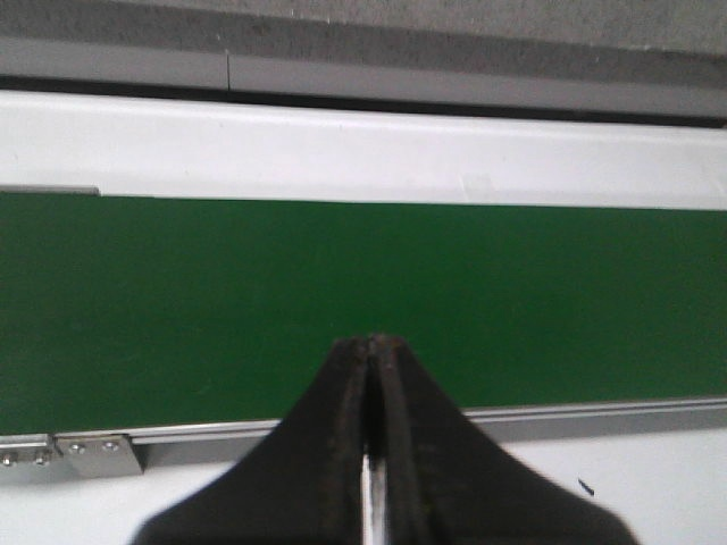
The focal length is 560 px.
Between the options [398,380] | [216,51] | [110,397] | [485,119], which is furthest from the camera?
[485,119]

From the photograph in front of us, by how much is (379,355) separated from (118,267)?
0.264m

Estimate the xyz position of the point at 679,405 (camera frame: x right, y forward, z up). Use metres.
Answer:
(0.194, 0.346, -0.098)

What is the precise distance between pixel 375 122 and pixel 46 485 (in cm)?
38.4

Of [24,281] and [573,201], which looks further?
[573,201]

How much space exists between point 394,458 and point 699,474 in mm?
409

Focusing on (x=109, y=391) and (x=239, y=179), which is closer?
(x=109, y=391)

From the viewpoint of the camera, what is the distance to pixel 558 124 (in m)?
0.580

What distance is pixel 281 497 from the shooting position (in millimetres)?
63

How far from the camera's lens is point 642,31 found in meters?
0.520

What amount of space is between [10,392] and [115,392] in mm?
49

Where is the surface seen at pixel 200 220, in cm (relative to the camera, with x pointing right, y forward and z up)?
(-10.5, 35.6, 1.7)

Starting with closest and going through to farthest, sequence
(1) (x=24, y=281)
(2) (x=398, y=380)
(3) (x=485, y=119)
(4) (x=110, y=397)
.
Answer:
(2) (x=398, y=380), (4) (x=110, y=397), (1) (x=24, y=281), (3) (x=485, y=119)

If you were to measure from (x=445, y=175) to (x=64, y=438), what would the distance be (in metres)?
0.360

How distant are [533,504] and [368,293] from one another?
0.287 meters

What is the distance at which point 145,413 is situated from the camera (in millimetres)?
284

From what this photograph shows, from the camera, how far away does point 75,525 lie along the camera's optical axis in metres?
0.310

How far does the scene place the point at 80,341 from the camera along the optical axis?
0.300 meters

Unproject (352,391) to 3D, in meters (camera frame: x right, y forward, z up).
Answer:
(-0.002, 0.095, -0.024)

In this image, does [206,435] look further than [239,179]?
No

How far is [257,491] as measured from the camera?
6.4cm

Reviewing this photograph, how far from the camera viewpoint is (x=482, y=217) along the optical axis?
1.307ft

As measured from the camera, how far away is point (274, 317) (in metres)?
0.327
